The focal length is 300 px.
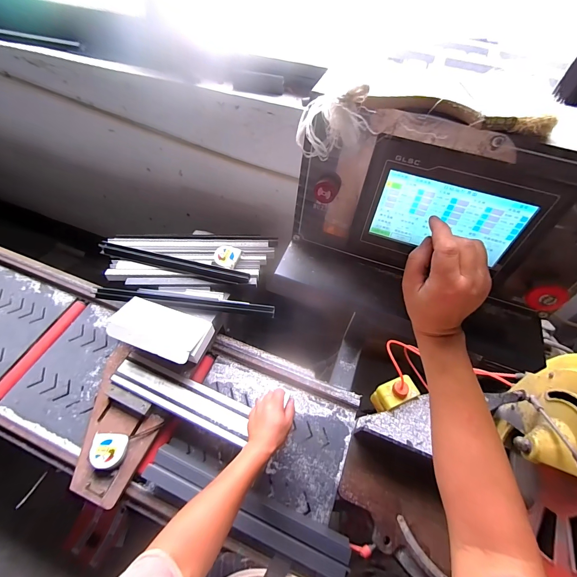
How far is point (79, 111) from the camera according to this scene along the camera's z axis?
3.556 ft

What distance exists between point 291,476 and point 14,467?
1242 millimetres

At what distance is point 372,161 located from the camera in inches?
13.16

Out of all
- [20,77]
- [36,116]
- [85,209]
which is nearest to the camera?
[20,77]

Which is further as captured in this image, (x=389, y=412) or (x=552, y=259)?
(x=389, y=412)

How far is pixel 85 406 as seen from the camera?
31.22 inches

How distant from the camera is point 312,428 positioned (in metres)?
0.768

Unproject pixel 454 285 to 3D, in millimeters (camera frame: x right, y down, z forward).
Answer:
(167, -4, 303)

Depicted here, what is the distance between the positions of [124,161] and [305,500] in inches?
49.56

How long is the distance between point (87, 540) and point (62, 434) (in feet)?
2.487

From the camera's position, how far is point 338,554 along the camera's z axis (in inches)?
24.20

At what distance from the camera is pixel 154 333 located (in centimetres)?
71.2

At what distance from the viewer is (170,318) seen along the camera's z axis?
74.2 cm

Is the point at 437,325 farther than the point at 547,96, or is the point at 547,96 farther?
the point at 547,96

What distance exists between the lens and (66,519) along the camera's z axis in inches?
48.12

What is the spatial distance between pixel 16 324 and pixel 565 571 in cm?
128.5

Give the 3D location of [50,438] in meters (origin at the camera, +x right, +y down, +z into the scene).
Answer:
(-0.571, 0.360, 0.756)

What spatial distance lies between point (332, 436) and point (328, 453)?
3.9 centimetres

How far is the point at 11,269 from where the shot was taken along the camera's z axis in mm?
997

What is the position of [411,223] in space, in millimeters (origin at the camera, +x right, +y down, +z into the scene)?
(152, -80, 370)

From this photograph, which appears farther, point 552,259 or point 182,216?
point 182,216

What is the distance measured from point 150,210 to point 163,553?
1.233 m

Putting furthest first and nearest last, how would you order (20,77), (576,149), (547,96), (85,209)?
(85,209), (20,77), (547,96), (576,149)
